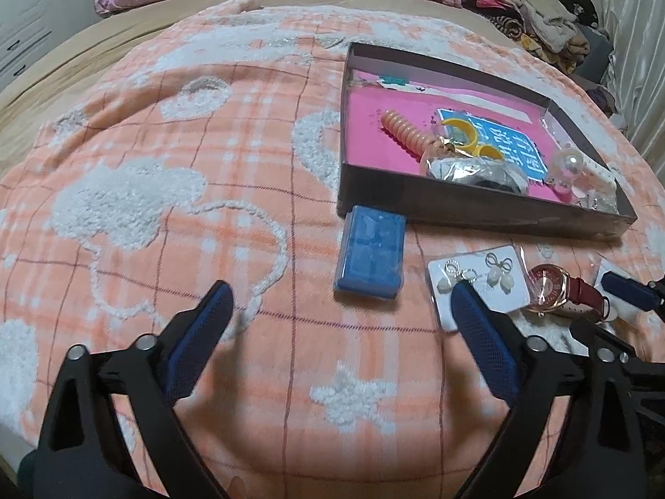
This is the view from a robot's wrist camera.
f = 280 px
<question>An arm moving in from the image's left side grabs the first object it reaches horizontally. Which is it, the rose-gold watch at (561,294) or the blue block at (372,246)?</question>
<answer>the blue block</answer>
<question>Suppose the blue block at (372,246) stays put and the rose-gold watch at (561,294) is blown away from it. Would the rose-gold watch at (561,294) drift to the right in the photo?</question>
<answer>yes</answer>
